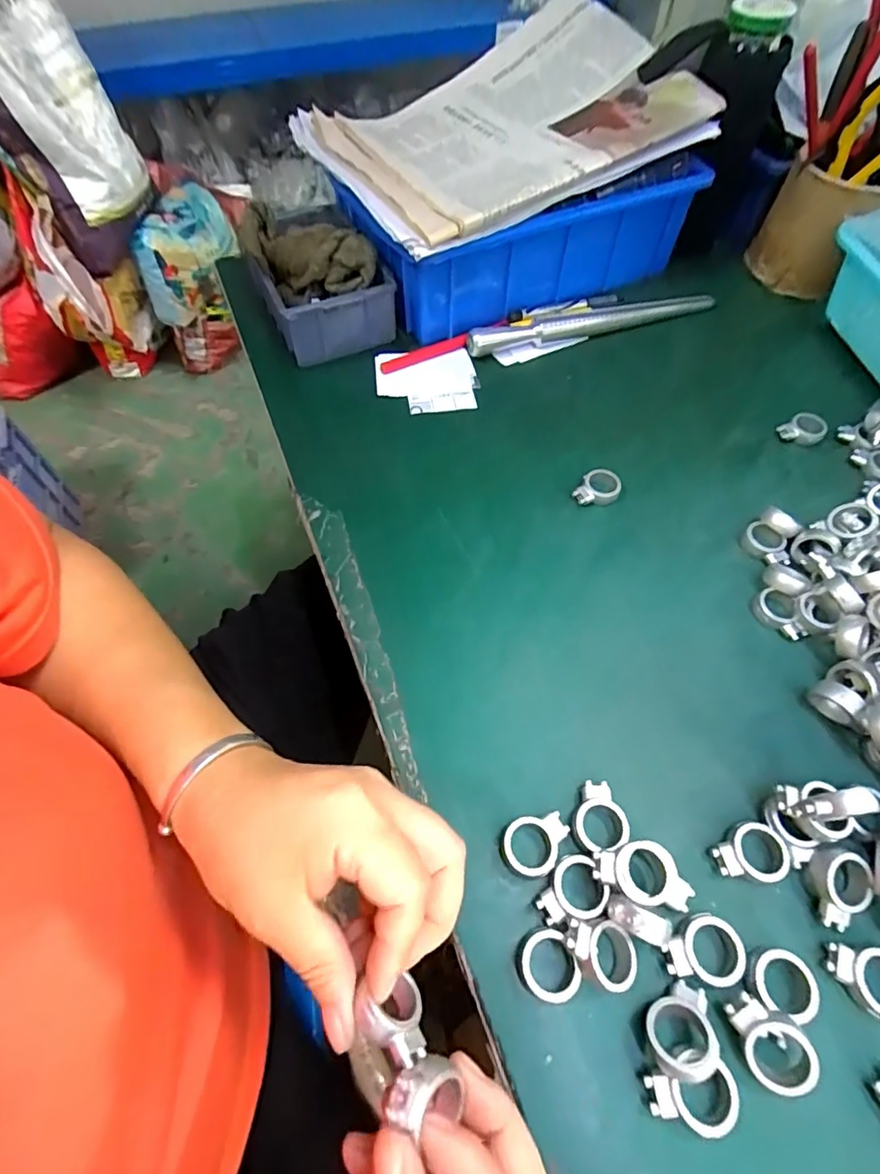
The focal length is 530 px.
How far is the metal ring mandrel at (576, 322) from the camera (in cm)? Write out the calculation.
Edges: (466, 343), (714, 301)
True size ≈ 21.8 cm
Size in pixels = √((714 − 466)² + (343 − 301)²) = 252 px
Distance from the camera = focal length × true size ÷ size in pixels = 530 × 21.8 ÷ 252 = 45.8 cm
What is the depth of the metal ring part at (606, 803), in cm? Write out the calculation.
Edges: (601, 781), (601, 853)
True size ≈ 3.5 cm
Size in pixels = 853 − 781 = 72 px
Distance from the camera = focal length × true size ÷ size in pixels = 530 × 3.5 ÷ 72 = 25.8 cm
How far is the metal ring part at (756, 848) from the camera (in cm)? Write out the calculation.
Edges: (710, 855), (791, 855)
True size ≈ 3.9 cm
Size in pixels = 791 − 710 = 81 px
Distance from the camera = focal length × true size ÷ size in pixels = 530 × 3.9 ÷ 81 = 25.5 cm
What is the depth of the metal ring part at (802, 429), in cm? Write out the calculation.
Edges: (775, 429), (828, 429)
True size ≈ 4.0 cm
Size in pixels = 828 − 775 = 53 px
Distance from the camera = focal length × true size ÷ size in pixels = 530 × 4.0 ÷ 53 = 40.0 cm
